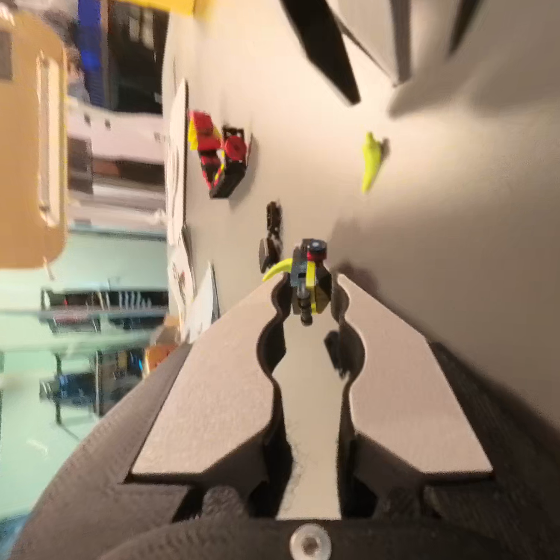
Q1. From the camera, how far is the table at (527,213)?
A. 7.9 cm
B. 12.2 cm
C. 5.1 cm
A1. A. 7.9 cm

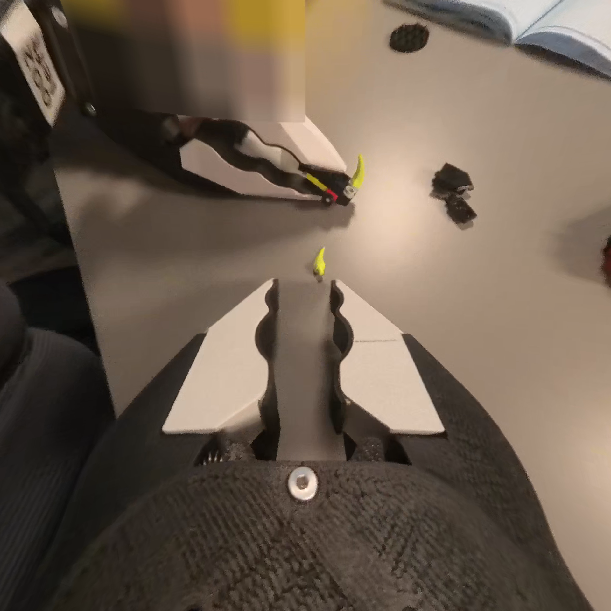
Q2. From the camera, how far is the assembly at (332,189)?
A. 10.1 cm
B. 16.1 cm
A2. B. 16.1 cm

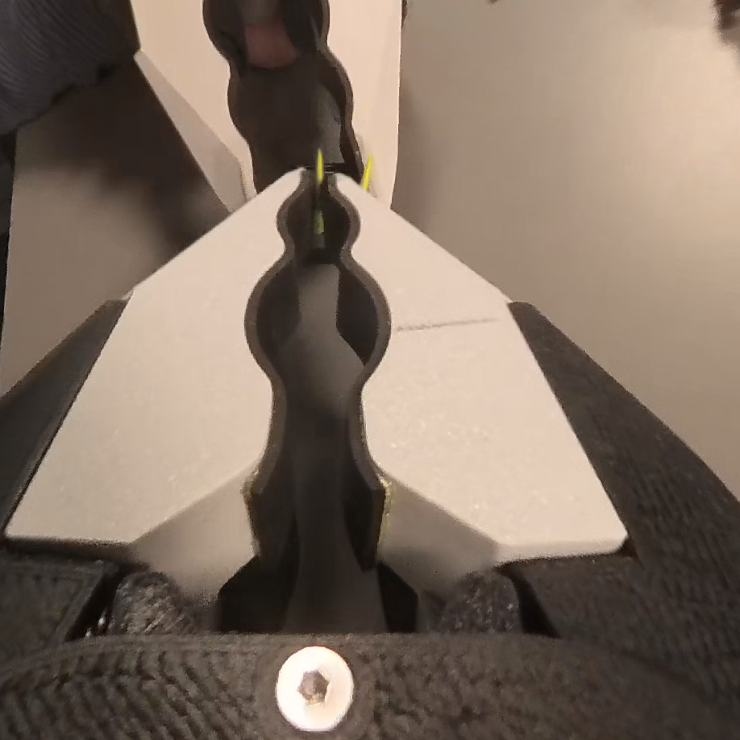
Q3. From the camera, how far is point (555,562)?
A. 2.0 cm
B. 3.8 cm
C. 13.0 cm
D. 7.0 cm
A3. D. 7.0 cm

